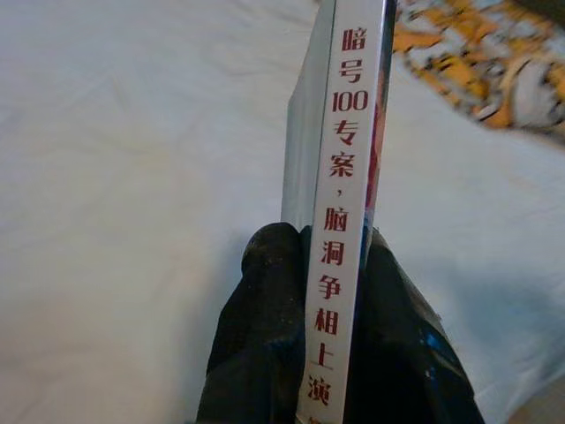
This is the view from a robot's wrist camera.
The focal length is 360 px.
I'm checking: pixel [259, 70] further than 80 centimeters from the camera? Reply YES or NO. NO
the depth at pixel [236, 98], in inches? Roughly 18.6 inches
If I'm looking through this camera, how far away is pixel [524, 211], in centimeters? Roughly 48.5 centimeters
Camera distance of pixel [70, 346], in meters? Roughly 0.234 meters
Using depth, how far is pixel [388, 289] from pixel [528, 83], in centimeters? Roughly 69.4 centimeters
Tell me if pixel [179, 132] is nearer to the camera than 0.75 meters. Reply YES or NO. YES
